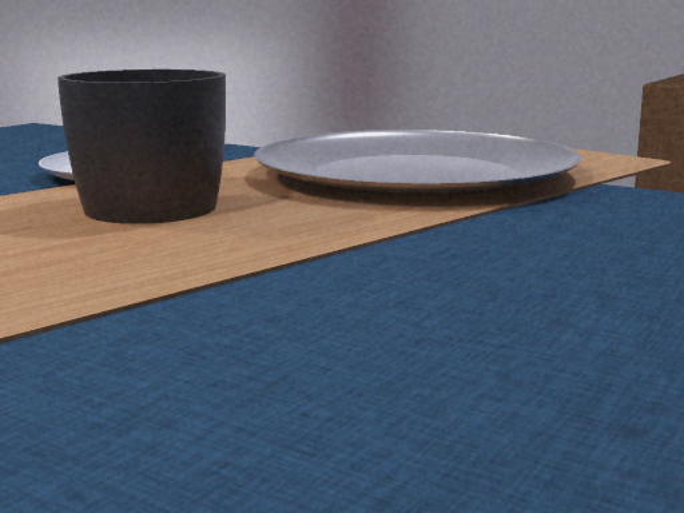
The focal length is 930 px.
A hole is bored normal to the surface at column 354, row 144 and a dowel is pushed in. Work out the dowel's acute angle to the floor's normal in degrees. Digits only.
18
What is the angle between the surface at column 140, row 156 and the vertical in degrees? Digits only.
6
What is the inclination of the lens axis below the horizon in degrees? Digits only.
16
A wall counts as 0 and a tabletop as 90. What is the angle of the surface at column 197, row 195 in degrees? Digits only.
11
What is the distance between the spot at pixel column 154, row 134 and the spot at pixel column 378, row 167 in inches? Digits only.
9.4
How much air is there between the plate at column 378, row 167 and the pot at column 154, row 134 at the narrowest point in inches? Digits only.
1.8
